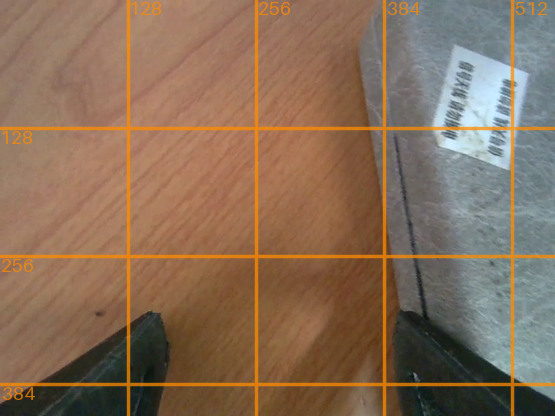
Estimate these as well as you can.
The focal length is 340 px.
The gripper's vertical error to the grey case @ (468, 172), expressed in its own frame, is 47 mm up.
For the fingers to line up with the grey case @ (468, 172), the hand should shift 43 mm right.
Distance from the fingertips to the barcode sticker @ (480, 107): 77 mm.
